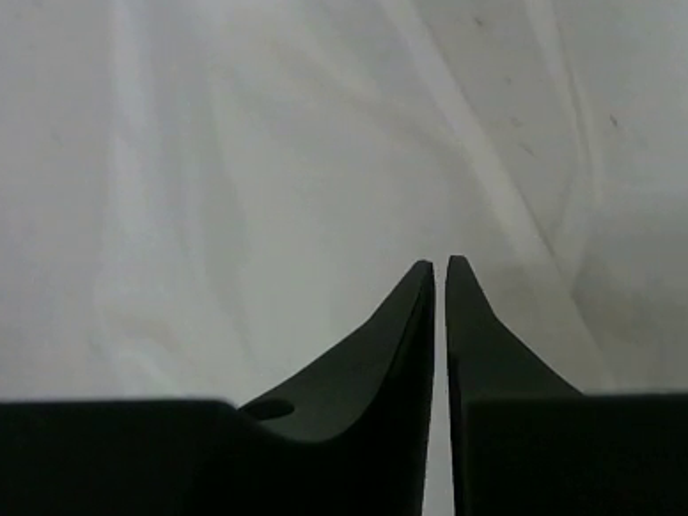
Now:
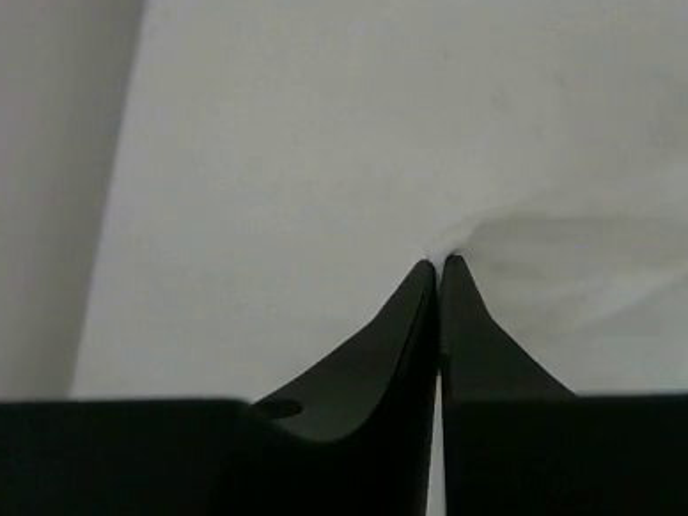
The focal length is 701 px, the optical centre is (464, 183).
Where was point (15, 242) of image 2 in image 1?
out of view
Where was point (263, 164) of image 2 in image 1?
out of view
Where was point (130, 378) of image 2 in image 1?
out of view
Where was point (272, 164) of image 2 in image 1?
out of view
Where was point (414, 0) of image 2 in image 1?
out of view
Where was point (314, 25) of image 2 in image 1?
out of view
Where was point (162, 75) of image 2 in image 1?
out of view
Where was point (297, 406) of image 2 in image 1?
on the gripper
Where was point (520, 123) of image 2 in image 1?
out of view
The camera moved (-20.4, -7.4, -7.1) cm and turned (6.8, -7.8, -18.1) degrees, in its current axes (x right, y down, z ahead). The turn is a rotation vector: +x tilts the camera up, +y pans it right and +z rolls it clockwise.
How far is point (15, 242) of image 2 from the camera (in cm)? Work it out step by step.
Same point in image 1: out of view, so can't triangulate
Depth ≈ 64.7 cm
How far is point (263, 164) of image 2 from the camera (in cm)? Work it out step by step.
Same point in image 1: out of view, so can't triangulate
Depth ≈ 55.8 cm
